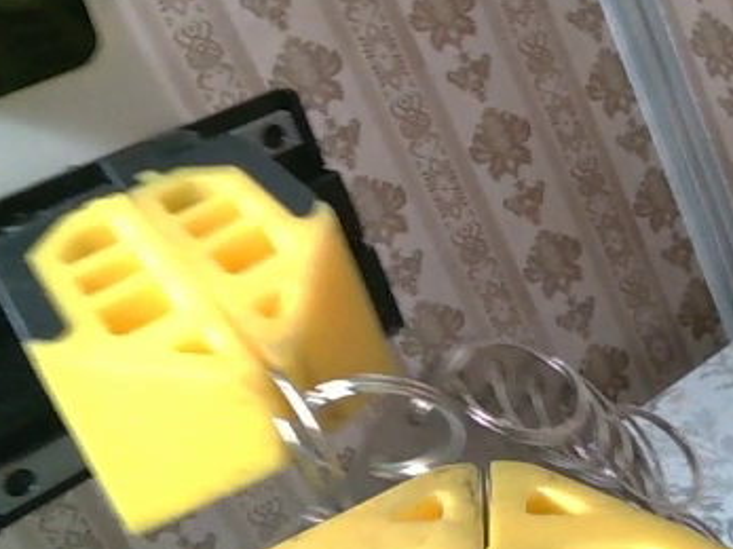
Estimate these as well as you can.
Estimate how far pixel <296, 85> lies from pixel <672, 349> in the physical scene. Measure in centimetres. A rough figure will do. about 49 centimetres
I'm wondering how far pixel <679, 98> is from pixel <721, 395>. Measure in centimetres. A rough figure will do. about 30 centimetres
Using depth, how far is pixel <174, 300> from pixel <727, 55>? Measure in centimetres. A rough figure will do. about 71 centimetres
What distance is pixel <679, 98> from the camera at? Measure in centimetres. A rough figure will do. about 79 centimetres
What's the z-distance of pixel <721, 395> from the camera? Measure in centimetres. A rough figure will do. about 75 centimetres
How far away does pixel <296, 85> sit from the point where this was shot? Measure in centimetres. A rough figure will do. about 72 centimetres
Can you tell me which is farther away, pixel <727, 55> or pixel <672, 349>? pixel <672, 349>
